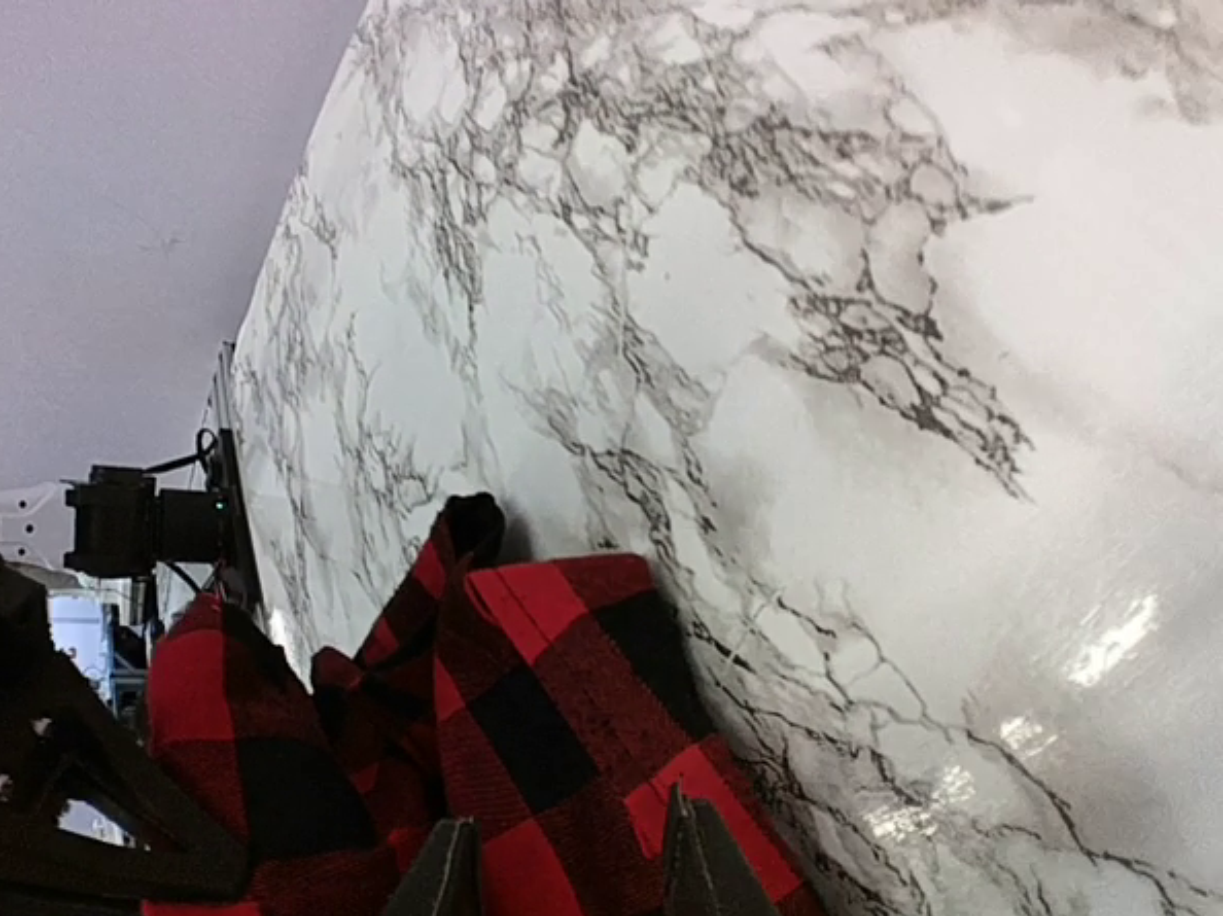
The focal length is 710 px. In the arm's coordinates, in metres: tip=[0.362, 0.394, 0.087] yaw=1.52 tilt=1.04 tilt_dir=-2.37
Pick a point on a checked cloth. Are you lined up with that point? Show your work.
Checked cloth: at (565, 721)
Spot straight below the gripper: (821, 761)
Gap right in the picture: about -0.053 m
Gap up in the picture: about 0.008 m
Picture right, in the arm's axes = (cos(yaw), sin(yaw)) = (cos(1.52), sin(1.52)) = (0.051, 0.999)
Picture up, in the arm's axes = (-sin(yaw), cos(yaw)) = (-0.999, 0.051)
Move = gap right * picture right + gap up * picture up = -0.053 * (0.051, 0.999) + 0.008 * (-0.999, 0.051) = (-0.011, -0.053) m
Goal = tip + move = (0.362, 0.394) + (-0.011, -0.053) = (0.351, 0.341) m
Distance to move = sqrt((-0.011)^2 + (-0.053)^2) = 0.054 m
Lined up (within 0.02 m)? 0.054 >= 0.02, so no
